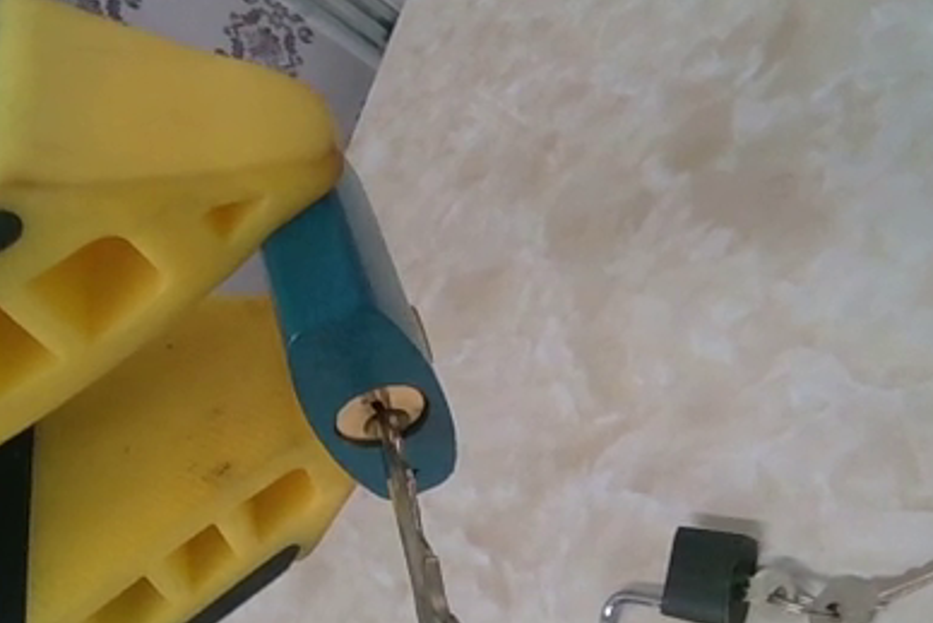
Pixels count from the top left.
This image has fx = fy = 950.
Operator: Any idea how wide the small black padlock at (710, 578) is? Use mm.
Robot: 27 mm
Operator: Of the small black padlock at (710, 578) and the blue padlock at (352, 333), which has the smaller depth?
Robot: the blue padlock
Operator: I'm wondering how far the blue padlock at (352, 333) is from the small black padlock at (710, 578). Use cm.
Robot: 25.5 cm
